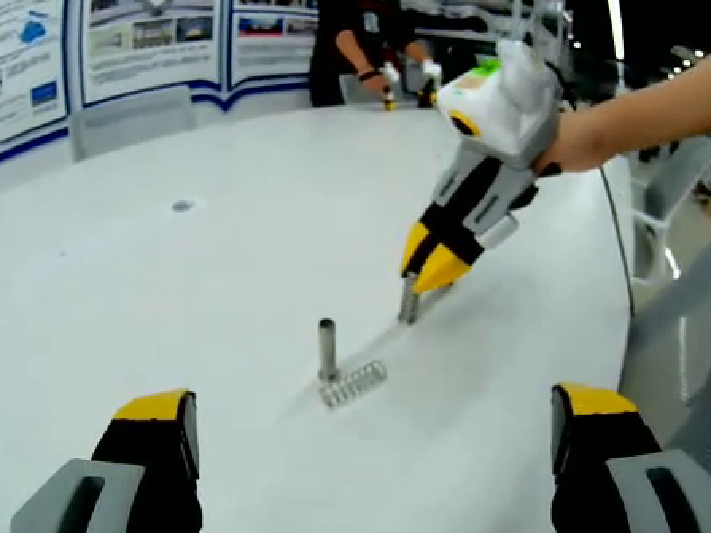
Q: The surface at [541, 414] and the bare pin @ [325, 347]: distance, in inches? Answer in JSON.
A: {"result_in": 7.1}
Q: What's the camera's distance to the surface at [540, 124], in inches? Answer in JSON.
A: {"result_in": 7.5}
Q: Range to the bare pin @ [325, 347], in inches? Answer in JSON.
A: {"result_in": 9.1}
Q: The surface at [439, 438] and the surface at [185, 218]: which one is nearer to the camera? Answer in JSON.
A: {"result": "surface at [439, 438]"}
